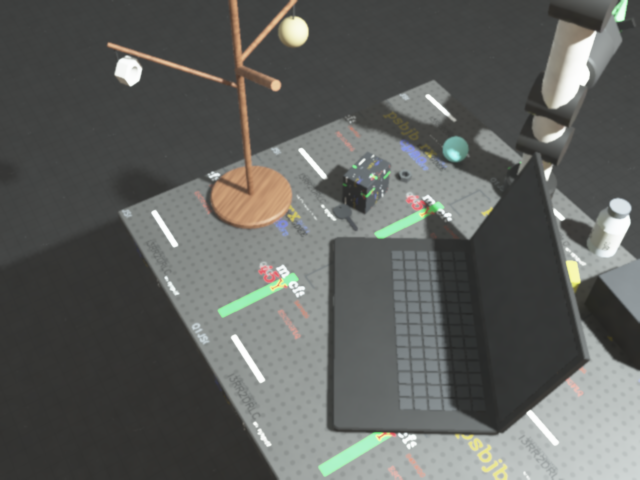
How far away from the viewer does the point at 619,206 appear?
3.533 feet

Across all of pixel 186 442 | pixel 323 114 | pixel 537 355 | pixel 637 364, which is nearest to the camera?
pixel 537 355

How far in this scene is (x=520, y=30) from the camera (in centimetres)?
293.7

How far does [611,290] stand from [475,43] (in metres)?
2.062

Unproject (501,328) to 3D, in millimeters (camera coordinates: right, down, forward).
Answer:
(243, 118, 984)

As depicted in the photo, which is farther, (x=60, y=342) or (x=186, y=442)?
(x=60, y=342)

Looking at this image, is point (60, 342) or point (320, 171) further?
point (60, 342)

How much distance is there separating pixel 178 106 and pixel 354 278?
67.85 inches

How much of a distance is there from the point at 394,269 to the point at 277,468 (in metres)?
0.344

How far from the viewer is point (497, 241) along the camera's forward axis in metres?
1.048

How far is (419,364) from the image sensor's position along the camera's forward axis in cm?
99.8

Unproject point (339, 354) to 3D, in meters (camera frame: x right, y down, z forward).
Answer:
(0.027, 0.157, 1.009)

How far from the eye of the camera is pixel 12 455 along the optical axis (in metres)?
1.806

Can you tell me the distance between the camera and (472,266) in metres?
1.106

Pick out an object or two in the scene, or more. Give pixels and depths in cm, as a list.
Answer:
- nut (128, 70): 98.5 cm
- laptop (456, 322): 104.2 cm

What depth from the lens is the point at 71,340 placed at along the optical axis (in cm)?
201.4

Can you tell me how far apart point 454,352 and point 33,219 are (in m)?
1.685

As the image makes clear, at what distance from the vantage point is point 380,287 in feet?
3.545
